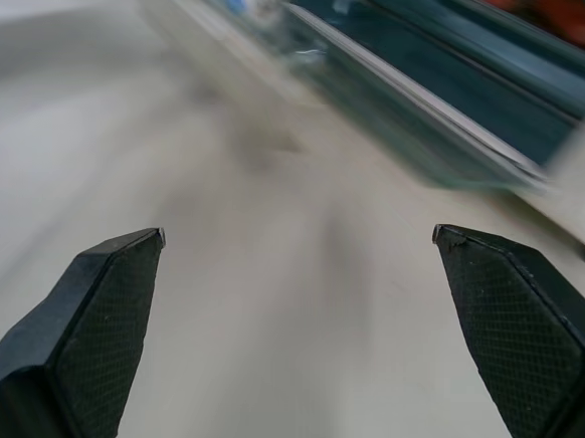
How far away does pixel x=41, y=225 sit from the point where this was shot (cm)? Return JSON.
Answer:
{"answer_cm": 18.3}
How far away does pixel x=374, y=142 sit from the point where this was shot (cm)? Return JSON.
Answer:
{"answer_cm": 27.4}
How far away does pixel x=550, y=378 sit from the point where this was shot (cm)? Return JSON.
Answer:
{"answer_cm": 6.2}
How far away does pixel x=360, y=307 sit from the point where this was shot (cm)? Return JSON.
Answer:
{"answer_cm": 16.5}
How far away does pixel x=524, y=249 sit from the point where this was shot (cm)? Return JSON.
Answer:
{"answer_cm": 7.7}
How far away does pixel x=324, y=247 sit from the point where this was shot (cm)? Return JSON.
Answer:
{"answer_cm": 19.2}
